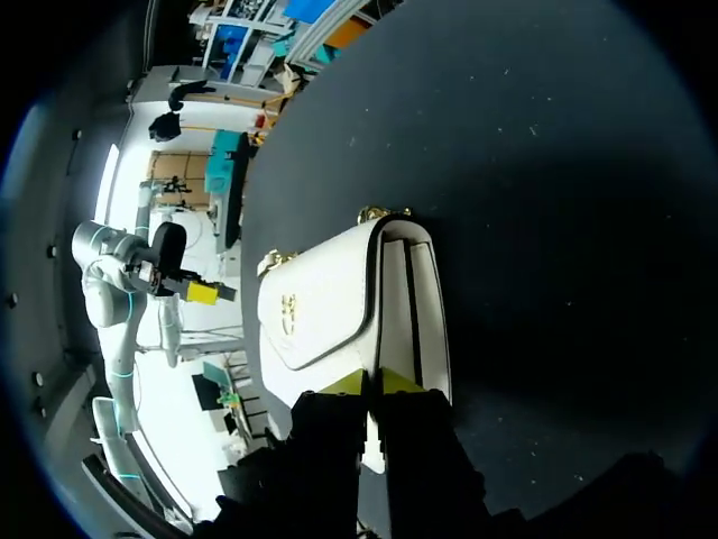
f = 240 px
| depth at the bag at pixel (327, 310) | 132mm |
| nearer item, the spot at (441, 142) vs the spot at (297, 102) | the spot at (441, 142) |
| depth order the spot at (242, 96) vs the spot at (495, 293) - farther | the spot at (242, 96) |
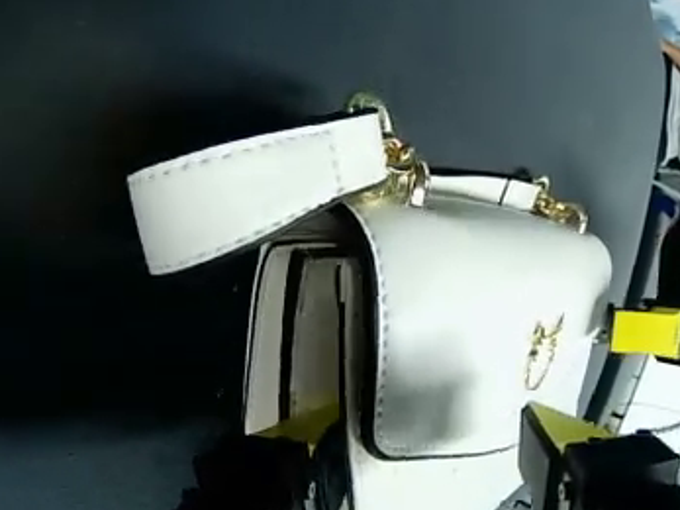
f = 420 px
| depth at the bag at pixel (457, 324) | 101mm |
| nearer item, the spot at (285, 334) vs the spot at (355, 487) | the spot at (355, 487) |
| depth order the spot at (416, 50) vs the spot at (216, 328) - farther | the spot at (416, 50) |
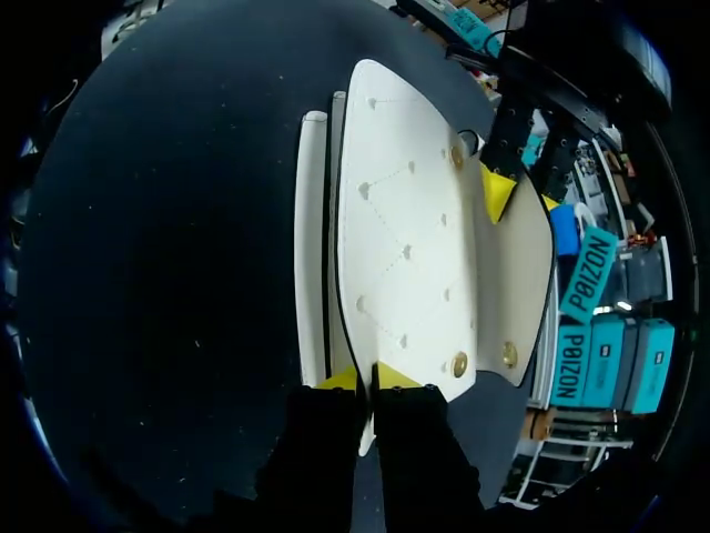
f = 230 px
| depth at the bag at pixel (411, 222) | 124mm |
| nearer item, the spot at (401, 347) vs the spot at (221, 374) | the spot at (221, 374) |
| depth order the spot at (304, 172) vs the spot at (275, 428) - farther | the spot at (304, 172) |
